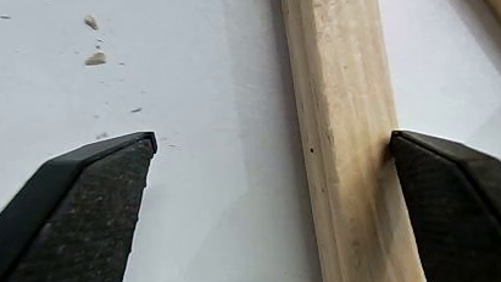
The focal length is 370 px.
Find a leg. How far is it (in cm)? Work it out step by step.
Pixel: (341, 105)
Endpoints: (296, 101), (391, 85)
Span in pixels = sqrt((391 - 296)^2 + (101 - 85)^2) = 96 px
Actual span ≈ 2.9 cm
Distance = focal length * actual span / span in pixels = 370 * 2.9 / 96 = 11.2 cm
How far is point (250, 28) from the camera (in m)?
0.12
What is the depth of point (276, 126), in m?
0.12
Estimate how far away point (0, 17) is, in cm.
11.8
